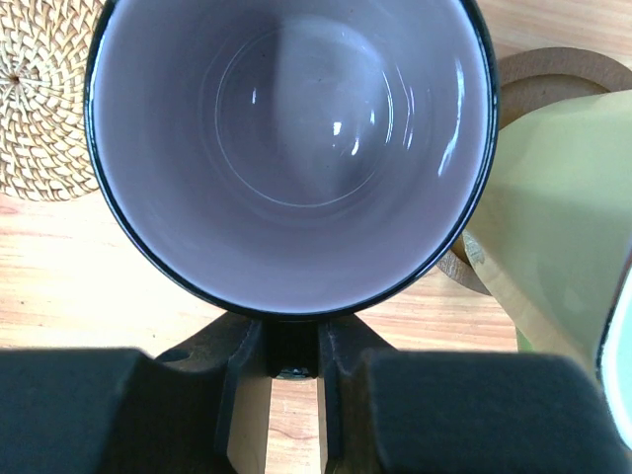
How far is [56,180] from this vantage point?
0.579ft

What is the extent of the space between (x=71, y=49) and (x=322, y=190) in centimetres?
12.4

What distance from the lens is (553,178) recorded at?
88 millimetres

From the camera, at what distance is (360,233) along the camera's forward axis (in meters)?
0.11

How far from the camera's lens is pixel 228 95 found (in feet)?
0.40

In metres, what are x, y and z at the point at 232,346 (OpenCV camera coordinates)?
(-0.017, 0.023, 0.080)

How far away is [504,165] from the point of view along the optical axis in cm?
11.7

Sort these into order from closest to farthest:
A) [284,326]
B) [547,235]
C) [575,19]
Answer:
1. [547,235]
2. [284,326]
3. [575,19]

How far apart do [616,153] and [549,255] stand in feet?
0.08

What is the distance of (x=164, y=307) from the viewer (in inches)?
7.86

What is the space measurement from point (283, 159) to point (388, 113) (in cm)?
3.9

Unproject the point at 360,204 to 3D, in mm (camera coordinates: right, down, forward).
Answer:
(15, -9, 120)

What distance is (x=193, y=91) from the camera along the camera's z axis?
107 millimetres

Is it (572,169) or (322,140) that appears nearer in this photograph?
(572,169)

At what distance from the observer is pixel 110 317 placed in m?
0.20

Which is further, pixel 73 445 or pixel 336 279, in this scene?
pixel 336 279

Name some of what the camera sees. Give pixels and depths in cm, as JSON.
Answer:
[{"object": "purple-grey cup", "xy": [296, 148], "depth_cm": 13.8}, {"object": "dark coaster", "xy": [558, 74], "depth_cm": 15.5}, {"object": "pale green cup", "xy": [553, 227], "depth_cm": 8.2}]

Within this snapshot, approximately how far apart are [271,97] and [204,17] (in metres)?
0.04
